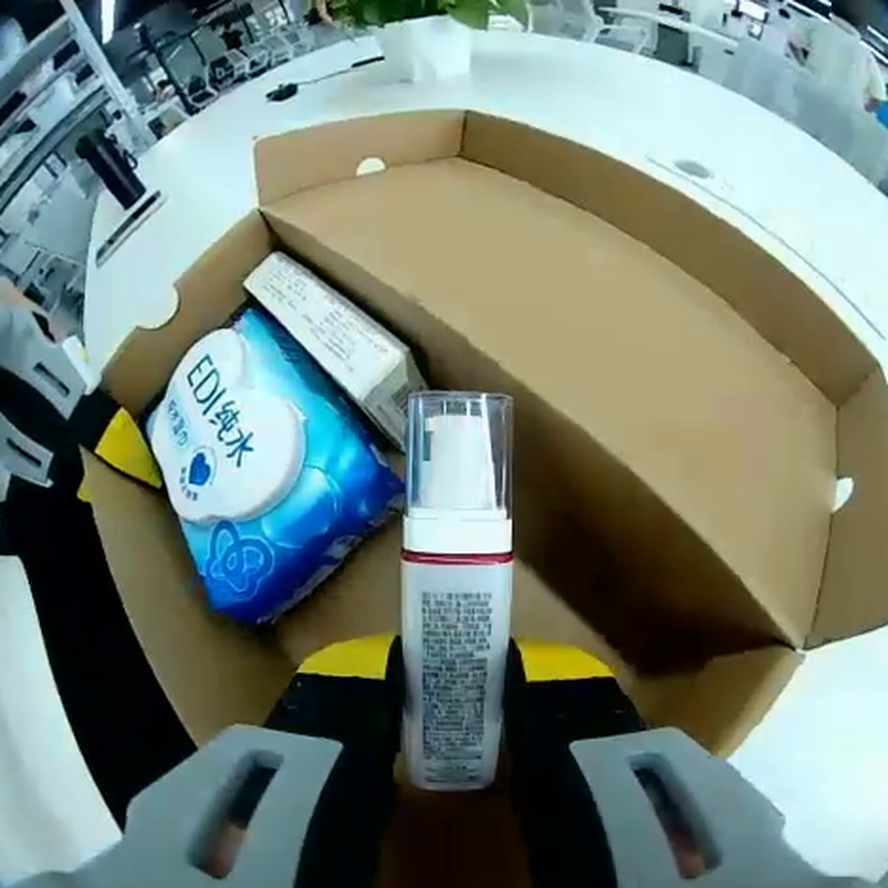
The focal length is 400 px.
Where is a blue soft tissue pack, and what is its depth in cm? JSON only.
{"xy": [280, 480], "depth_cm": 14.5}
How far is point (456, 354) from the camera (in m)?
0.125
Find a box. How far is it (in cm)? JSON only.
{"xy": [363, 358], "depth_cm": 14.9}
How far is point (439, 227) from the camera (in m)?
0.154
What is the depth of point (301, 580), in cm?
16.4
